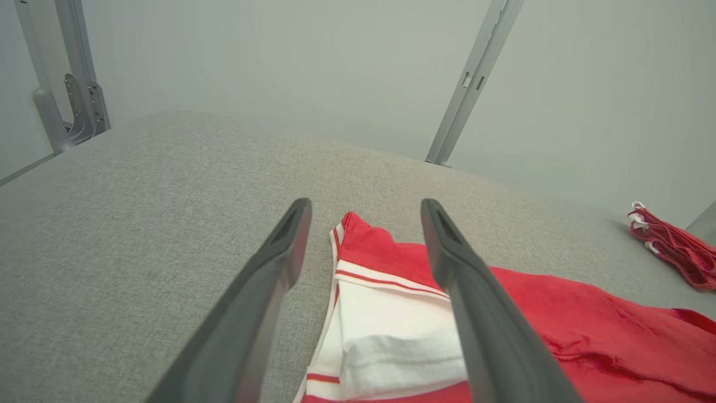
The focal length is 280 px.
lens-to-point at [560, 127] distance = 67.2 cm
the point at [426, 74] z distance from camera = 62.1 cm
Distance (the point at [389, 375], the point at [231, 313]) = 12.7 cm
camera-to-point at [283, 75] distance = 64.0 cm
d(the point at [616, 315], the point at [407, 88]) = 55.1 cm
